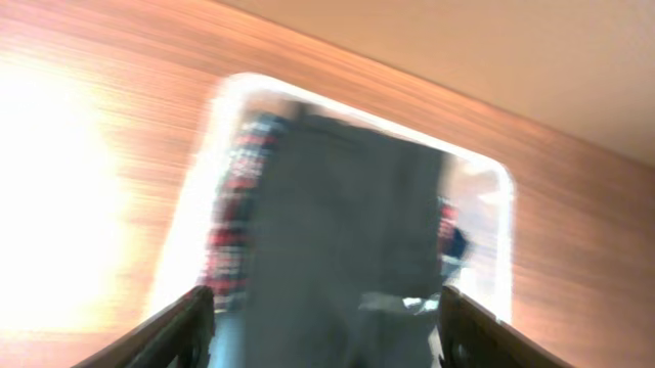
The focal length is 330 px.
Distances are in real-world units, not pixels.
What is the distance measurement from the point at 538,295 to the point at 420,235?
0.321 m

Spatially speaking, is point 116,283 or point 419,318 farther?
point 116,283

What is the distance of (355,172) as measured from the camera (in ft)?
0.898

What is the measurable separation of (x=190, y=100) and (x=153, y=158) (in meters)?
0.078

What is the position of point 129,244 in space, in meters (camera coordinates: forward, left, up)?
(0.321, 0.194, -0.058)

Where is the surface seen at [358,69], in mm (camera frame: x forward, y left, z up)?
(456, -41, 159)

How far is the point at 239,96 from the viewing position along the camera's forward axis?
24.9 cm

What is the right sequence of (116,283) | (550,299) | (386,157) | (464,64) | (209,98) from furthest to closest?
(550,299), (464,64), (209,98), (116,283), (386,157)

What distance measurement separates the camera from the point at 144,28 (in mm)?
372

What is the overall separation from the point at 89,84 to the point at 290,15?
0.767 feet

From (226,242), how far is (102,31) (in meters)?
0.288

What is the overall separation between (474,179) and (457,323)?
0.917 ft

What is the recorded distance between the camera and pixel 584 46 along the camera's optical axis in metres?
0.373

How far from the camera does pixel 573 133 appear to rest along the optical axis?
0.562 m

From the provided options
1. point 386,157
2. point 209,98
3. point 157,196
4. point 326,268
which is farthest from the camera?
point 209,98

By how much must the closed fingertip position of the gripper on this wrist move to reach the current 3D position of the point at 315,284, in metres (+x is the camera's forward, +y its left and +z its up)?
(0.156, 0.009, -0.042)

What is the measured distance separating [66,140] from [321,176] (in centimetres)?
26.1

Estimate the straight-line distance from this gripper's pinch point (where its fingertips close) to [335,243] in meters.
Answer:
0.165

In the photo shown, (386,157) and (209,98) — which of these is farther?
(209,98)

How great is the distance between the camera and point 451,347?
0.277 ft

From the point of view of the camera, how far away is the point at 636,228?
1.901ft

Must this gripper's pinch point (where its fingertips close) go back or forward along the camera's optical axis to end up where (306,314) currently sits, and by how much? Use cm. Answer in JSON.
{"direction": "forward", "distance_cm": 15.1}

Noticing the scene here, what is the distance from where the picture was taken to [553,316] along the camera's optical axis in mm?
474

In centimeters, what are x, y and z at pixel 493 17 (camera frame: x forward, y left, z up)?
(35.6, -17.9, 18.1)

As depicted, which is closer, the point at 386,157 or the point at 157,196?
the point at 386,157

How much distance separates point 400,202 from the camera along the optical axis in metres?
0.279

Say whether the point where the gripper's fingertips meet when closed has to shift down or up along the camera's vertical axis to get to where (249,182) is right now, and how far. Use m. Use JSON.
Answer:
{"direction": "up", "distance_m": 0.036}
